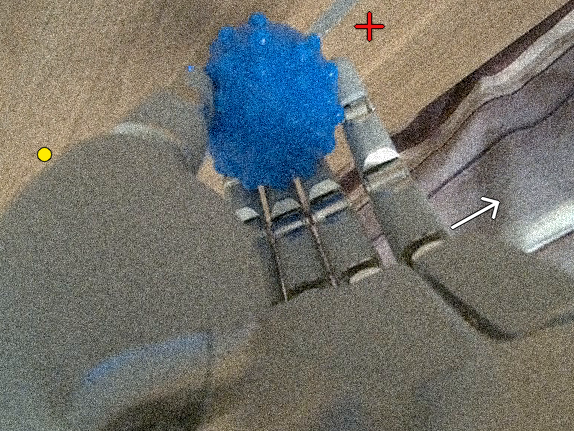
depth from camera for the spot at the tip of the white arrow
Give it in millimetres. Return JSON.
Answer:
{"result_mm": 395}
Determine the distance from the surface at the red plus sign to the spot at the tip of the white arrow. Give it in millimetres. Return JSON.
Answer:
{"result_mm": 252}
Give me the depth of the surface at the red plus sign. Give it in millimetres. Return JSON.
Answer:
{"result_mm": 276}
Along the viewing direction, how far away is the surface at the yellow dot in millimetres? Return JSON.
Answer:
{"result_mm": 255}
